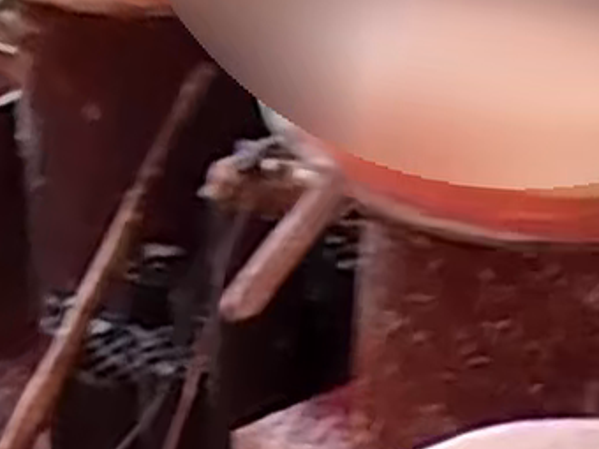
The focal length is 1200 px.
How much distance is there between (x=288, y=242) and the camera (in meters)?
0.786

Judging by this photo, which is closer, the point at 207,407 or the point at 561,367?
the point at 561,367

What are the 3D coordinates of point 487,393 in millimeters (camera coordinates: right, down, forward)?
(152, 137, 978)

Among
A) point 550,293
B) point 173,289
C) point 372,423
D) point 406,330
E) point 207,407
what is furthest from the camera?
point 173,289

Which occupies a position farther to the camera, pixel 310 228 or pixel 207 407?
pixel 207 407

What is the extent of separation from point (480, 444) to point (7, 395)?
4.489 ft

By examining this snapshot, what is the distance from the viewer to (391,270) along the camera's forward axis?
97.4 centimetres

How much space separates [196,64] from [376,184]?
0.733 meters

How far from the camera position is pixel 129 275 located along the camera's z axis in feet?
5.210

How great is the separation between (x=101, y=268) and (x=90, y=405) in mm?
185

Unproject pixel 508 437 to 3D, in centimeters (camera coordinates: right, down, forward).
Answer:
(11.4, 11.6, 65.6)

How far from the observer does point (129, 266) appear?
1.589 metres

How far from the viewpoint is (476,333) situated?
932mm

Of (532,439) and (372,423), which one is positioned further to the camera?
(372,423)

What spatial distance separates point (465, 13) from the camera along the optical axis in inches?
53.54

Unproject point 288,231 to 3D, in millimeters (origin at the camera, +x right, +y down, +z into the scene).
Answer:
(-7, 5, 801)

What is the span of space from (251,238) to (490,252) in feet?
1.323

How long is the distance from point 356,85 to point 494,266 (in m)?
0.782

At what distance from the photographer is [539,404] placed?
3.229 ft

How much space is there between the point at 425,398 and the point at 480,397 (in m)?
0.046

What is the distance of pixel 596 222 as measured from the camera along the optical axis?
0.827 metres

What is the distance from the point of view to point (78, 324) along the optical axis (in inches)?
62.91

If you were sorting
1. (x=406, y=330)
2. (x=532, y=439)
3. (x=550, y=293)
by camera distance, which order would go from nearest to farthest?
(x=532, y=439)
(x=550, y=293)
(x=406, y=330)
